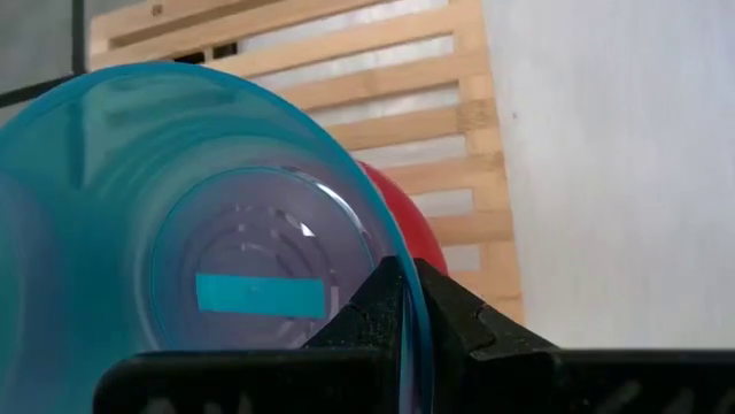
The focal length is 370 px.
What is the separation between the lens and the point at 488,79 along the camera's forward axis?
6.98 inches

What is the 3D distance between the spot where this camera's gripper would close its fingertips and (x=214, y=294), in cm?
8.1

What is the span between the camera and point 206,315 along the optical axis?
14.6 centimetres

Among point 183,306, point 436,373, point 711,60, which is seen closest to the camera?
point 436,373

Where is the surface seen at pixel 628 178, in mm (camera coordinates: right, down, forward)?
(214, -27, 306)

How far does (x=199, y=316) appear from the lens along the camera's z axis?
147mm

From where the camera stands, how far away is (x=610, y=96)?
1.045 feet

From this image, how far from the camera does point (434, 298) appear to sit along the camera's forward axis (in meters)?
0.078

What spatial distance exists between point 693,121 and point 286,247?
0.345 m

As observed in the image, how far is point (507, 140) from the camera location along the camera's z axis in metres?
0.336

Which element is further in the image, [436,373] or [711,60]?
[711,60]

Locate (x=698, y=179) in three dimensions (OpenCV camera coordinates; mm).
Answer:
(261, -25, 292)

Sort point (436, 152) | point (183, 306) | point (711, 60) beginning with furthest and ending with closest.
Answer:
point (711, 60) → point (436, 152) → point (183, 306)

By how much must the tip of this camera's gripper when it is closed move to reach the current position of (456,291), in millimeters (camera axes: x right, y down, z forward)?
(9, -1, -28)

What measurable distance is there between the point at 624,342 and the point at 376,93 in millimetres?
277

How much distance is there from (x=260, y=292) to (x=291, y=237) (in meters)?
0.025

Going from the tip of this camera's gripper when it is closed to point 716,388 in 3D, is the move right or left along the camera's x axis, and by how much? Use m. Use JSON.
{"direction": "right", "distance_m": 0.023}

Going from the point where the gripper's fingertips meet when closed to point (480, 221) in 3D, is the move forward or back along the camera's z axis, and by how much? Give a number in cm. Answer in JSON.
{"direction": "forward", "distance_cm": 6.0}

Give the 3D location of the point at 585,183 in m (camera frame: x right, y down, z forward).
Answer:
(0.182, -0.024, 0.314)

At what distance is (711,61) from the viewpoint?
0.302m

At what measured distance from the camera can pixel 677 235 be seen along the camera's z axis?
0.956 feet

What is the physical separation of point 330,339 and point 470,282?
0.117 m

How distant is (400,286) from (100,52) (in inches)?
10.79

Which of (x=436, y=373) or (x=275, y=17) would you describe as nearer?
(x=436, y=373)

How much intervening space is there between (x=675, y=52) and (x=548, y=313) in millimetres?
245

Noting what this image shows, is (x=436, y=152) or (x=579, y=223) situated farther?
(x=579, y=223)

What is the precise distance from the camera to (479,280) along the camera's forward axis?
0.165 metres
